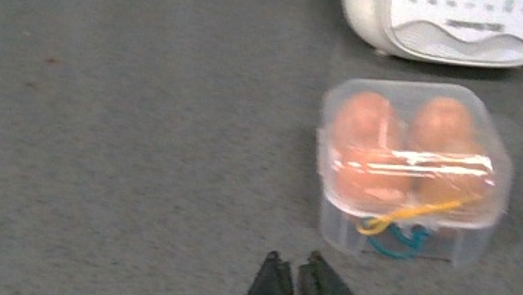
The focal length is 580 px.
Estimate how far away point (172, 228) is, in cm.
34.5
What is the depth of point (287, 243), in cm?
33.9
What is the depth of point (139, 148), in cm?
41.3
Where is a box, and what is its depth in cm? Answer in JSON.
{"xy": [413, 156], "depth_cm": 31.0}
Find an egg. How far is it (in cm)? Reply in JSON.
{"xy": [442, 123], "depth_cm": 34.4}
